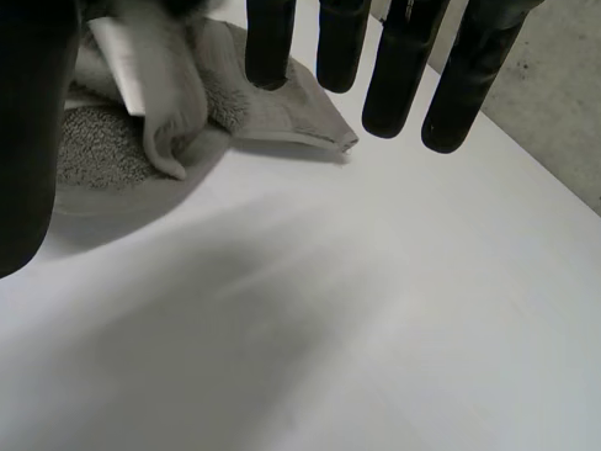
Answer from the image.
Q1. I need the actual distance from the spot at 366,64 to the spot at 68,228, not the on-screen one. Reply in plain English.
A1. The spot at 366,64 and the spot at 68,228 are 44.1 centimeters apart.

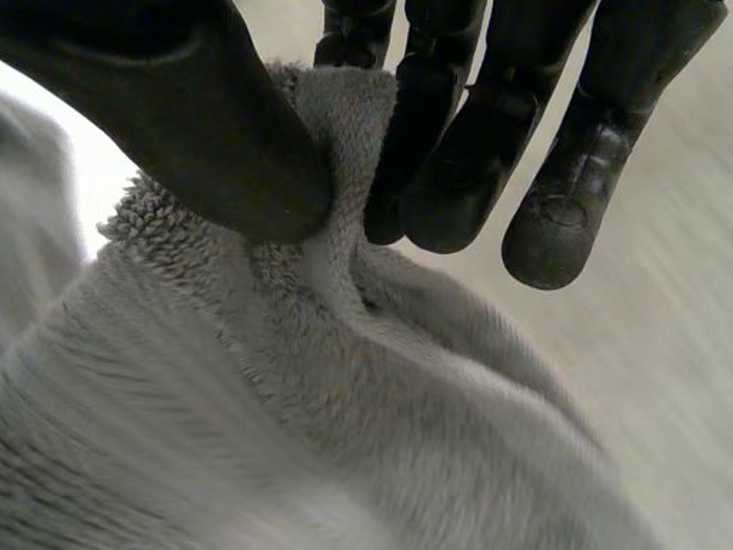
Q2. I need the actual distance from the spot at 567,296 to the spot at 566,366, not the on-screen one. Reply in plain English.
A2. The spot at 567,296 and the spot at 566,366 are 6.8 centimeters apart.

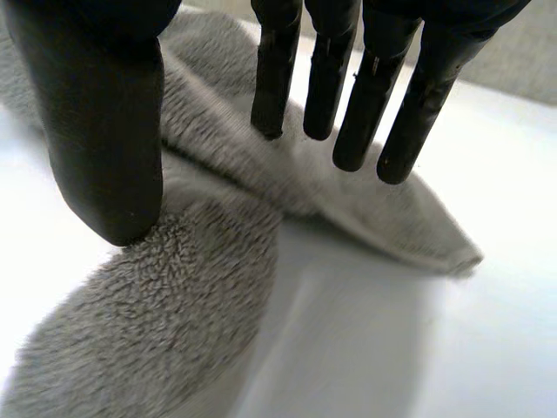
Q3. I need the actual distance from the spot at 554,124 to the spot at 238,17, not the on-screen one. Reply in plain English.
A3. The spot at 554,124 and the spot at 238,17 are 65.3 centimeters apart.

